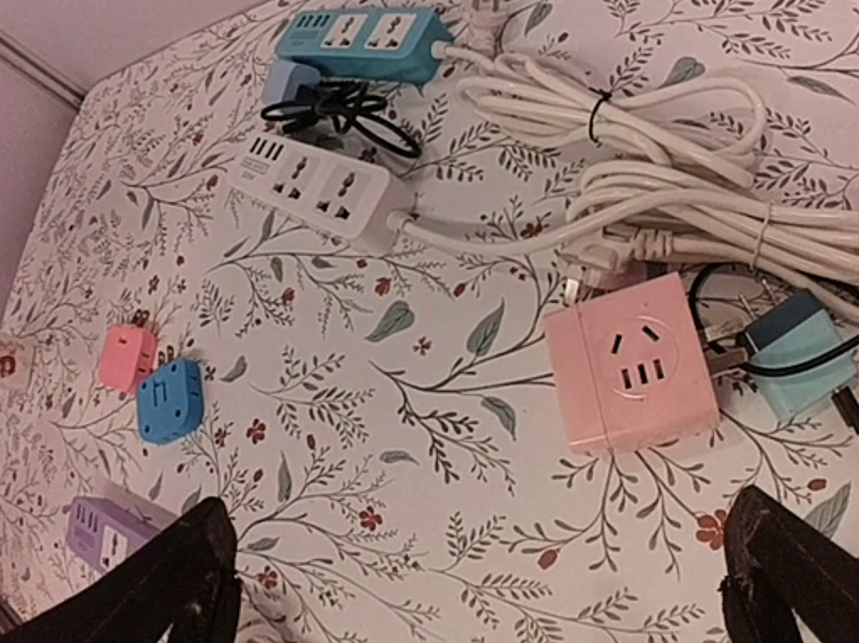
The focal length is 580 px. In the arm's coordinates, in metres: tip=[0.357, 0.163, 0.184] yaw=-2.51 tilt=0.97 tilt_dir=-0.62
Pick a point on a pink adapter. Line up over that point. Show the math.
Pink adapter: pixel (625, 349)
Spot straight below the gripper: (639, 508)
Error right in the picture ≈ 0.010 m (measured parallel to the ground, though from here the point appears left of the landing spot)
Error up in the picture ≈ 0.062 m
Picture right, in the arm's axes = (cos(yaw), sin(yaw)) = (cos(-2.51), sin(-2.51)) = (-0.807, -0.590)
Picture up, in the arm's axes = (-sin(yaw), cos(yaw)) = (0.590, -0.807)
Move = error right * picture right + error up * picture up = 0.010 * (-0.807, -0.590) + 0.062 * (0.590, -0.807) = (0.029, -0.056) m
Target = tip + move = (0.357, 0.163) + (0.029, -0.056) = (0.386, 0.107) m
Distance to move = sqrt(0.029^2 + (-0.056)^2) = 0.063 m
Already lined up (within 0.02 m)? 0.063 >= 0.02, so no
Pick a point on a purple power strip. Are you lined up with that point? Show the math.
Purple power strip: pixel (105, 534)
Spot straight below the gripper: (639, 508)
Error right in the picture ≈ -0.369 m
Error up in the picture ≈ -0.037 m
Picture right, in the arm's axes = (cos(yaw), sin(yaw)) = (cos(-2.51), sin(-2.51)) = (-0.807, -0.590)
Picture up, in the arm's axes = (-sin(yaw), cos(yaw)) = (0.590, -0.807)
Move = error right * picture right + error up * picture up = -0.369 * (-0.807, -0.590) + (-0.037) * (0.590, -0.807) = (0.276, 0.248) m
Target = tip + move = (0.357, 0.163) + (0.276, 0.248) = (0.633, 0.411) m
Distance to move = sqrt(0.276^2 + 0.248^2) = 0.371 m
Lined up (within 0.02 m)? 0.371 >= 0.02, so no
